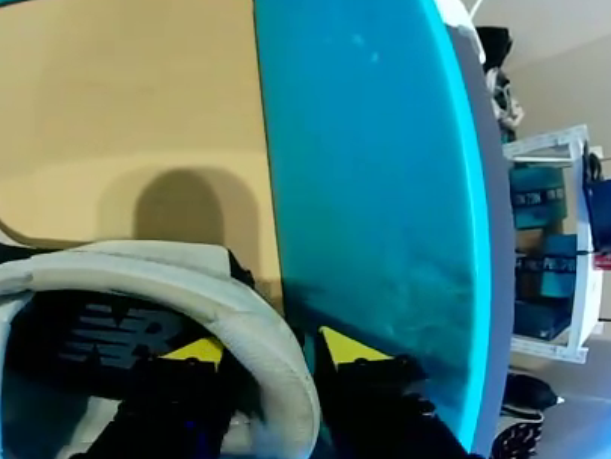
> What's the difference between how far pixel 402,109 is and how far the white shoe located at 77,280 is from the camera?
about 0.027 m
> I'd like to know which is nearer the camera: pixel 208,79 or pixel 323,14.
pixel 323,14
> Pixel 521,150 and pixel 501,335: which one is nearer to the camera?
pixel 501,335
> Pixel 435,35 is how far from the camera?
about 0.076 m
> Between pixel 402,109 and the white shoe located at 77,280, what's the distance?
about 0.108 m
> Camera distance of pixel 290,219?
about 0.178 m
> What is the distance between pixel 435,35 and pixel 208,79, measured point to point?
about 0.146 m
> Estimate the real-world distance between pixel 521,150 and pixel 323,14.
about 1.239 m
